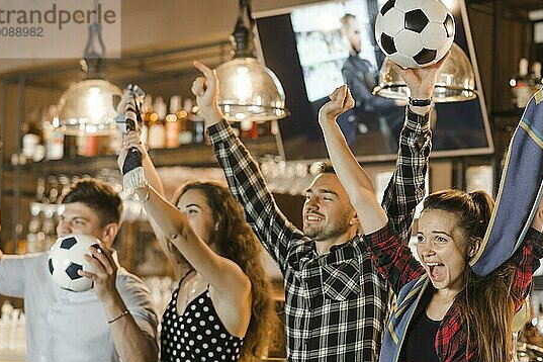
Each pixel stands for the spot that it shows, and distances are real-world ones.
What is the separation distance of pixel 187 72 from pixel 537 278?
226 cm

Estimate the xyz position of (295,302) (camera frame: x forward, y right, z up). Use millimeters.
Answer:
(2864, 67, -335)

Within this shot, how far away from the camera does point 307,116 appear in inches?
206

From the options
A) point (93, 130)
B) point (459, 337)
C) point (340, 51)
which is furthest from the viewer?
point (340, 51)

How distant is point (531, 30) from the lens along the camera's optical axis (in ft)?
17.4

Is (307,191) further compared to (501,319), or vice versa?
(307,191)

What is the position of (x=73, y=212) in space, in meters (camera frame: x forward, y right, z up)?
(3.28, -0.62, -0.10)

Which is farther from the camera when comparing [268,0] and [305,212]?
[268,0]

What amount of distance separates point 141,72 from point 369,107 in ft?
5.60

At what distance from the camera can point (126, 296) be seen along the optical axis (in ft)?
10.4

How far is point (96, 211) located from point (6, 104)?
11.5 feet

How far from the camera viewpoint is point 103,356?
314cm

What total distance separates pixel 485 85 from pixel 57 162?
260 cm

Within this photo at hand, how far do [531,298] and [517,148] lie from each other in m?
2.84

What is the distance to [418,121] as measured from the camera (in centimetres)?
261

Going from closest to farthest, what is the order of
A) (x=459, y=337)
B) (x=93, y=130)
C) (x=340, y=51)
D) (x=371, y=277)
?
1. (x=459, y=337)
2. (x=371, y=277)
3. (x=93, y=130)
4. (x=340, y=51)

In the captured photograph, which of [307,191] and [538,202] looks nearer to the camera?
[538,202]

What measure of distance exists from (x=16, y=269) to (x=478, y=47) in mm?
2664

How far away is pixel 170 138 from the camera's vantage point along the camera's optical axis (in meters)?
5.86

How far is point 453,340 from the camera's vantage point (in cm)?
231

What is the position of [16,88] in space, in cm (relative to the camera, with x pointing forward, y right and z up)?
(661, -161, 59)

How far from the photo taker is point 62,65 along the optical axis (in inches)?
250

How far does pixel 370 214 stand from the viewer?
103 inches
